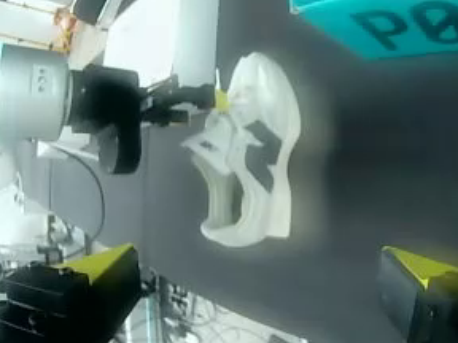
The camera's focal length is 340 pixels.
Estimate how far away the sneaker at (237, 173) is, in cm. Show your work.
Actual size ≈ 27.8 cm
Edge pixels: (231, 245), (249, 55)
Size in pixels = √((249 − 231)² + (245 − 55)²) = 191 px
Distance from the camera = focal length × actual size / size in pixels = 340 × 27.8 / 191 = 49.5 cm
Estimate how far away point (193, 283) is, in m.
0.619
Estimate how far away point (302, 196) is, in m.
0.470
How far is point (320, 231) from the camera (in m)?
0.444
